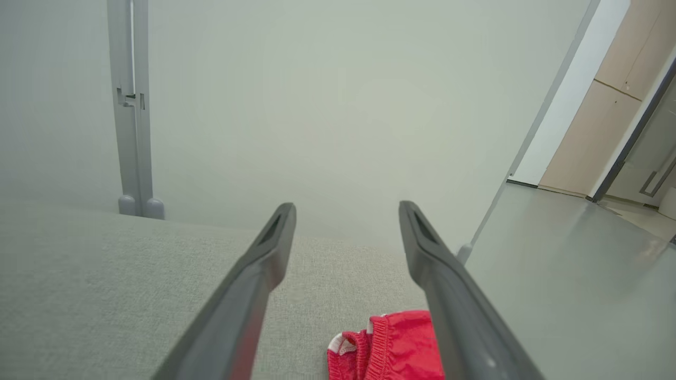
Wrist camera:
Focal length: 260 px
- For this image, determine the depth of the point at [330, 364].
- around 24.5 cm
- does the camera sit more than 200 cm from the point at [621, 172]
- yes
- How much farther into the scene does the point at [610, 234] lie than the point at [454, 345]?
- around 218.5 cm
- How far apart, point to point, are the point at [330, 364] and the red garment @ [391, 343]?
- around 6.4 cm
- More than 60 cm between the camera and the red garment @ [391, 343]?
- no
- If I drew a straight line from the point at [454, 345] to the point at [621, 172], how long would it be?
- around 430.8 cm
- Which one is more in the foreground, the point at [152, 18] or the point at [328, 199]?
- the point at [152, 18]
